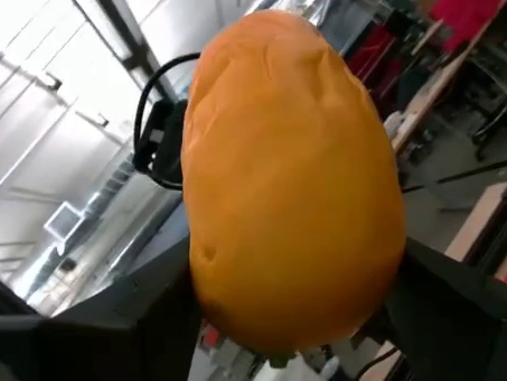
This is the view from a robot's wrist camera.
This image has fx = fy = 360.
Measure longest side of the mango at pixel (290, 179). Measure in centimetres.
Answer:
8.3cm
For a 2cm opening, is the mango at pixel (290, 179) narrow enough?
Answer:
No
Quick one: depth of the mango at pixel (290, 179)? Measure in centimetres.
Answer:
7.3cm
